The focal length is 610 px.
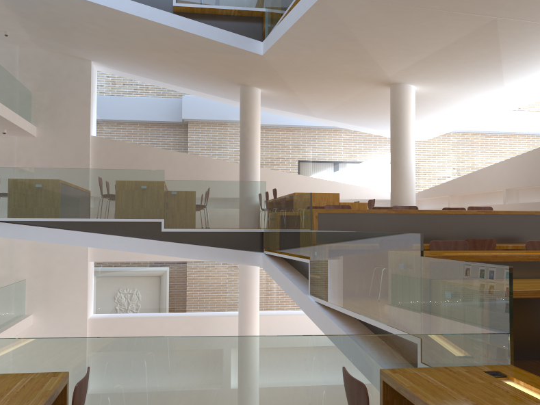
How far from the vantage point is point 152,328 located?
1377cm

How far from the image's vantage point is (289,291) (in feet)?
26.1

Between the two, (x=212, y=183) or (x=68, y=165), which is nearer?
(x=212, y=183)

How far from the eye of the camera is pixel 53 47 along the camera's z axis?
43.3 feet

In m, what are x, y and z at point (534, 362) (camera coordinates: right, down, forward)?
(1.95, 1.17, 4.44)

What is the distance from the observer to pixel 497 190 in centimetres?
1082

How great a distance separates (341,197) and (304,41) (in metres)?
6.37

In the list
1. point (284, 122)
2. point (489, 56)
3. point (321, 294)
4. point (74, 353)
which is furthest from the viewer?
point (284, 122)

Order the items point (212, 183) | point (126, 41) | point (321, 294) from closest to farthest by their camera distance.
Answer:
point (321, 294) < point (212, 183) < point (126, 41)

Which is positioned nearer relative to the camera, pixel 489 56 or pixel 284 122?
pixel 489 56

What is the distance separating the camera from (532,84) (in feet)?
31.2

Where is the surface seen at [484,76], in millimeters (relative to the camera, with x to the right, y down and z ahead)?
(3310, -1951, 9334)

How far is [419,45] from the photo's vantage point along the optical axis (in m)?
8.21

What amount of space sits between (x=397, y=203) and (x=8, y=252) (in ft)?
28.1

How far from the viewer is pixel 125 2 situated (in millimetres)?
9557

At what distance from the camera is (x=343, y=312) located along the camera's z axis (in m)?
6.54

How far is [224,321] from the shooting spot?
14.0 m

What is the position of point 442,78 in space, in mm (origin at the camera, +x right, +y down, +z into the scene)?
(2786, -2006, 9766)

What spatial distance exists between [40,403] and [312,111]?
11.8m

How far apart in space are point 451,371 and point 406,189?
7368mm

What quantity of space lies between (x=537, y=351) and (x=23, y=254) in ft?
37.7

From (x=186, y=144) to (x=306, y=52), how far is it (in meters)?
5.70

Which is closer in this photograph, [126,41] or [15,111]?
[126,41]
